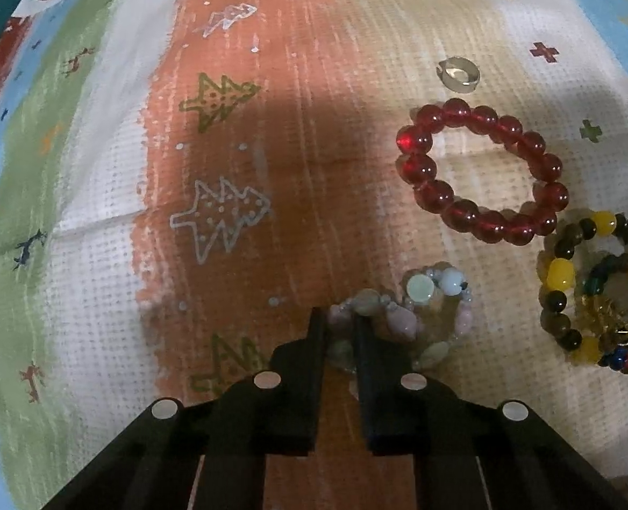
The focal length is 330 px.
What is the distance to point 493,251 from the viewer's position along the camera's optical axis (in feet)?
0.38

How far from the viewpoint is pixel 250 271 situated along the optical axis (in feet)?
0.41

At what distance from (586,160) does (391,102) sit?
104mm

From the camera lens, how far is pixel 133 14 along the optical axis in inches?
7.36

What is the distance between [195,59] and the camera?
158 millimetres

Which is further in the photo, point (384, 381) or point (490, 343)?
point (490, 343)

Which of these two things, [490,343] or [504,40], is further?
[504,40]

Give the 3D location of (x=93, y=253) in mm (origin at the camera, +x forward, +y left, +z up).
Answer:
(136, 108, -1)

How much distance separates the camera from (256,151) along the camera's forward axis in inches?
5.40

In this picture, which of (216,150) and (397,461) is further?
(216,150)

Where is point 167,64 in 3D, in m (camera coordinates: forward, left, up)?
(0.161, 0.091, 0.112)

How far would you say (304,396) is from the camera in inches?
3.06

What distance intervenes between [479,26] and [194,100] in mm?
168

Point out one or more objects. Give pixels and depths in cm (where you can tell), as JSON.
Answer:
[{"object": "pastel bead bracelet", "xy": [408, 320]}, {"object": "striped tablecloth", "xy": [279, 125], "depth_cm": 14.0}]

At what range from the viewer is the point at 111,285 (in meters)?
0.13

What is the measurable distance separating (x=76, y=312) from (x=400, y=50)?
21.1cm

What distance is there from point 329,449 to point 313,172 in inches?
4.26

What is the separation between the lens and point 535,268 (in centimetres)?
11.3
